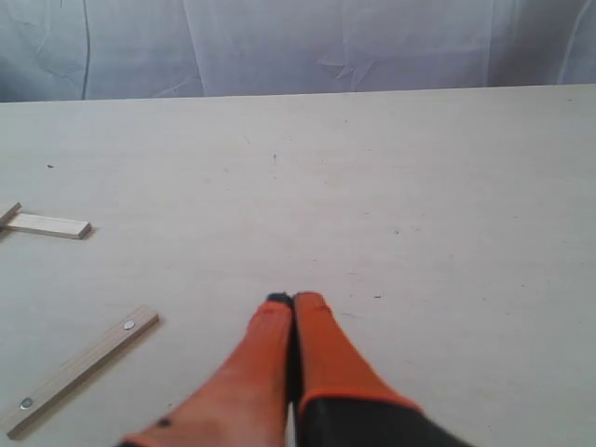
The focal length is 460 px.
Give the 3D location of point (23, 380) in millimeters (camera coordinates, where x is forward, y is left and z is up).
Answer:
(310, 183, -117)

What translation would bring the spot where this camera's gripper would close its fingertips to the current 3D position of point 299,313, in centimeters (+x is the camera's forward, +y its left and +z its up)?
(-1.7, -0.1, 0.8)

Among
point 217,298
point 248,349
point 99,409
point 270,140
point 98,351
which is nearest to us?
point 248,349

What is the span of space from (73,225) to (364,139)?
0.330 m

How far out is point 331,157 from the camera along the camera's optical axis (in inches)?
20.53

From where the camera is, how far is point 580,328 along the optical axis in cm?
31.3

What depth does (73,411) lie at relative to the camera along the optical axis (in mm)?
290

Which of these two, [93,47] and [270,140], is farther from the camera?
[93,47]

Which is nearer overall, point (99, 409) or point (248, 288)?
point (99, 409)

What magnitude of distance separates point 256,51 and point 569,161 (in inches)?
19.88

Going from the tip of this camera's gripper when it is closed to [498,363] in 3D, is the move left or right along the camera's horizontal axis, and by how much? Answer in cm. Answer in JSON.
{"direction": "right", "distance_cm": 13.0}

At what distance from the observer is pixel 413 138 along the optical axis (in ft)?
1.792

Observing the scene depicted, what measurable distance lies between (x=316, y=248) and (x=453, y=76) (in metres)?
0.490

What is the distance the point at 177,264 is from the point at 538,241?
304mm

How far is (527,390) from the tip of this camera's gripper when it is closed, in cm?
22.8

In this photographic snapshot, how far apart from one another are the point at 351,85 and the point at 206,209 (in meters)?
0.427

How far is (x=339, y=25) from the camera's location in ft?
2.395

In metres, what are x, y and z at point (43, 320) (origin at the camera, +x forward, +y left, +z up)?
(0.352, 0.192, -0.088)

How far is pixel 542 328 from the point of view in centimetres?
31.6

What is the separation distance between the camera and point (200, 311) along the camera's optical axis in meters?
0.349

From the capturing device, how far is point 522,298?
33.8cm

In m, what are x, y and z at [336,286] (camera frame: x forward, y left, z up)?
(0.360, -0.032, -0.064)

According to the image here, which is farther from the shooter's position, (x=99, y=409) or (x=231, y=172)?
(x=231, y=172)

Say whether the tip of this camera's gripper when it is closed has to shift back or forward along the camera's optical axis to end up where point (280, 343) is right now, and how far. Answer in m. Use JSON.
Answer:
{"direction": "back", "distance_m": 0.031}

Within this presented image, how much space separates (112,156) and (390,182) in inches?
13.14

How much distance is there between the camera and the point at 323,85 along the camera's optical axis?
0.790 meters

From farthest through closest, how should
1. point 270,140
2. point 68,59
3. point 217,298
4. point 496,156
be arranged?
point 68,59 → point 270,140 → point 496,156 → point 217,298
